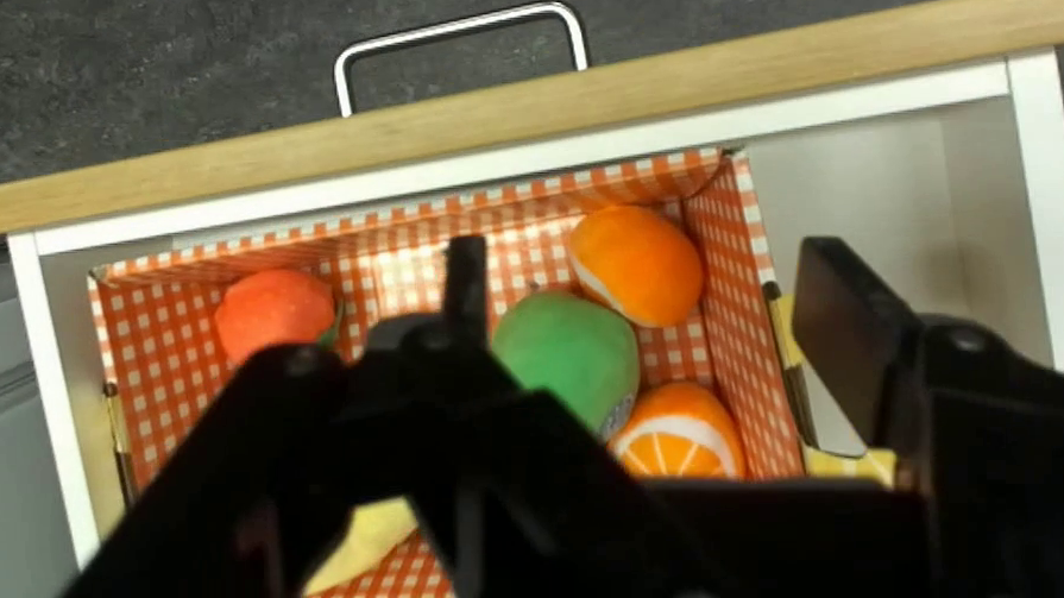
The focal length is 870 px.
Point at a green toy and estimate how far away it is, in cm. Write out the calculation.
Location: (565, 354)
Opposite edges: (510, 309), (637, 395)
Span in pixels = sqrt((637 - 510)**2 + (395 - 309)**2) = 153 px
True span ~ 6.2 cm
Distance = focal length * true span / span in pixels = 870 * 6.2 / 153 = 35.3 cm
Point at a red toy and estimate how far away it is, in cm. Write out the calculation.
Location: (276, 310)
Opposite edges: (214, 327), (332, 294)
Span in pixels = sqrt((332 - 214)**2 + (327 - 294)**2) = 123 px
True span ~ 5.5 cm
Distance = focal length * true span / span in pixels = 870 * 5.5 / 123 = 38.9 cm
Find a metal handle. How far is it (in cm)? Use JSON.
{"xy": [461, 29], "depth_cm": 35.5}
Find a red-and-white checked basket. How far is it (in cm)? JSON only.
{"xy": [747, 277], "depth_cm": 29.7}
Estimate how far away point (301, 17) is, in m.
1.229
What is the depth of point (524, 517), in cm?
8.4
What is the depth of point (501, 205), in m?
0.312
